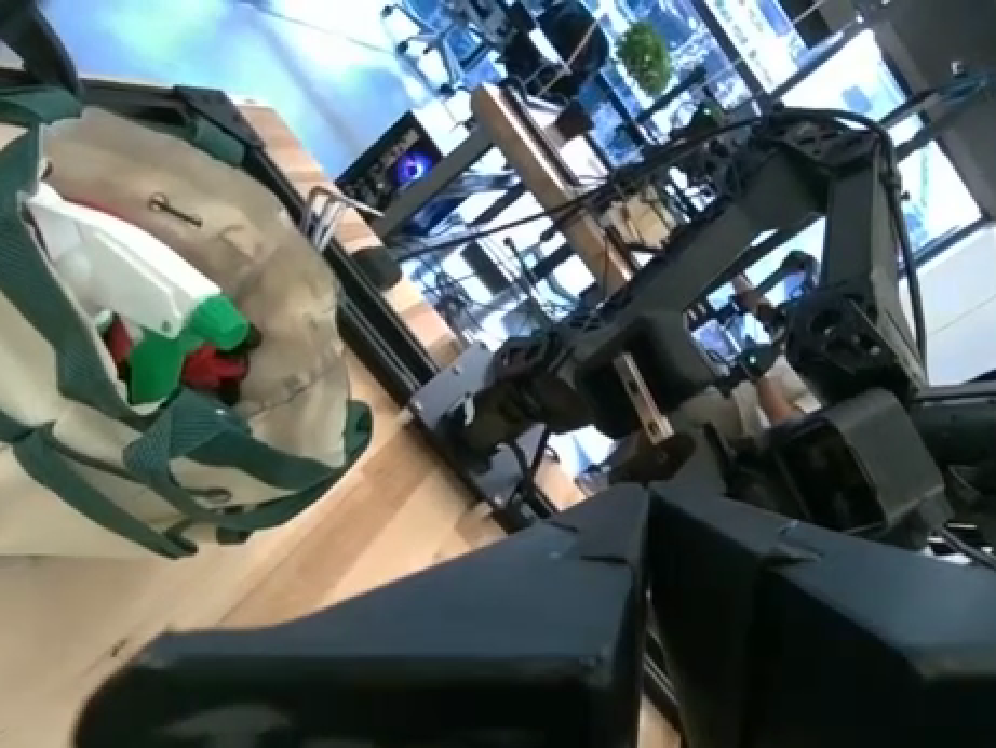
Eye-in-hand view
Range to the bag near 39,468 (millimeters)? 234 millimeters from the camera.
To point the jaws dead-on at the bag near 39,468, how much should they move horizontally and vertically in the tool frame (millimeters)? Shift 194 millimeters left and 47 millimeters down.
